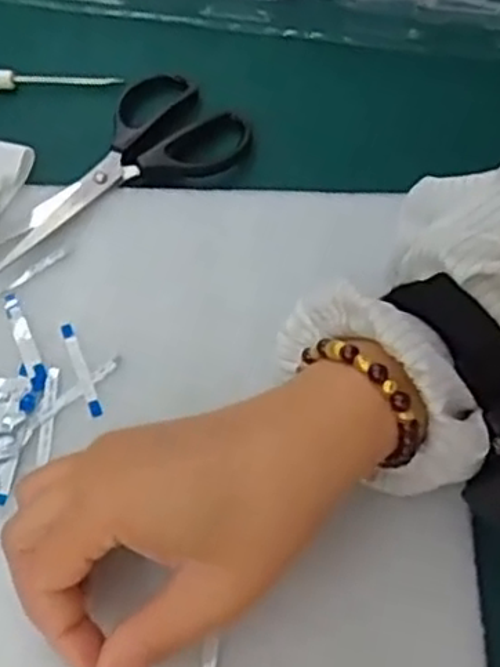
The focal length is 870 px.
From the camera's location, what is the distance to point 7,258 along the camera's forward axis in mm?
423

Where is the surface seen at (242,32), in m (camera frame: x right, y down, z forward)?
(-0.005, -0.184, 0.522)

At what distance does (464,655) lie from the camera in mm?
349

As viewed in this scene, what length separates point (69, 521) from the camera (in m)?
0.31

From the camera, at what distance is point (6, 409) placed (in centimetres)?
39.0

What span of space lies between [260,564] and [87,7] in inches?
14.58

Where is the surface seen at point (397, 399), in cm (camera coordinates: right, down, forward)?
(5.5, 2.4, 32.3)

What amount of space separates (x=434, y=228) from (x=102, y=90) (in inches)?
8.94

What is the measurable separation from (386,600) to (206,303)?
161 millimetres

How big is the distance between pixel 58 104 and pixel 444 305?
264mm

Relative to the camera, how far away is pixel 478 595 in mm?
356

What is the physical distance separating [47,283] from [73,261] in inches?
0.69

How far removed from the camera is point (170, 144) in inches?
18.22

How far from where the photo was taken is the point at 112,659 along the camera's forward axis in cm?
31.1

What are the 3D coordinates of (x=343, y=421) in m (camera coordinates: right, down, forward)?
(0.034, 0.032, 0.321)

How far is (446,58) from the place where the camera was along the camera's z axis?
509 mm

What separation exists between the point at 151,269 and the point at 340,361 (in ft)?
0.45

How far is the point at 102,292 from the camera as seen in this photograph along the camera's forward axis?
0.42 meters
